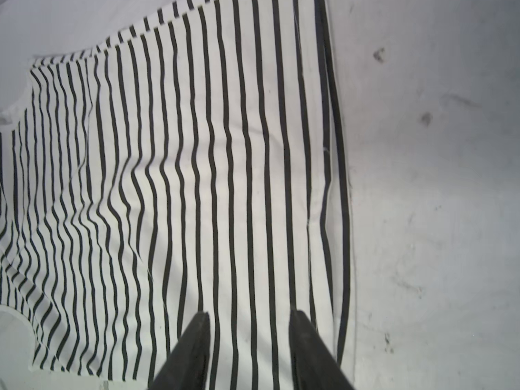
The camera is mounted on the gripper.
If the hand keeps moving straight where it points, how far until the fingertips are level with the striped cloth @ x=187, y=187 in cm? 15.2 centimetres
From the wrist camera view, is the striped cloth @ x=187, y=187 on the gripper's left side? (Y/N) Y
